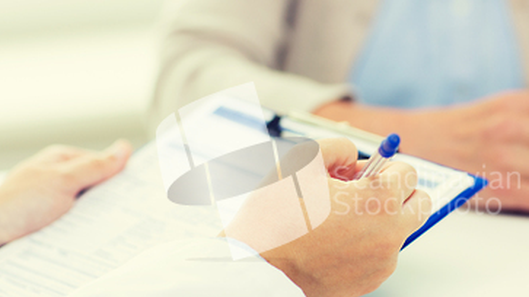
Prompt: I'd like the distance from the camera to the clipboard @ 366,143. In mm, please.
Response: Roughly 703 millimeters.

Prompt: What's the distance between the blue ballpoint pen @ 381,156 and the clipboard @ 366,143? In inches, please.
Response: roughly 5.4 inches

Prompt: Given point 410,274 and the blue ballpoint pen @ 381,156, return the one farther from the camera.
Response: Probably point 410,274.

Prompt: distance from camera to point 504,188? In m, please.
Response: Depth: 0.786 meters.

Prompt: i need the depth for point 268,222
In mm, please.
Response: Looks like 572 millimeters.

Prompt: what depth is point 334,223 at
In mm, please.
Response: 561 millimeters, roughly.

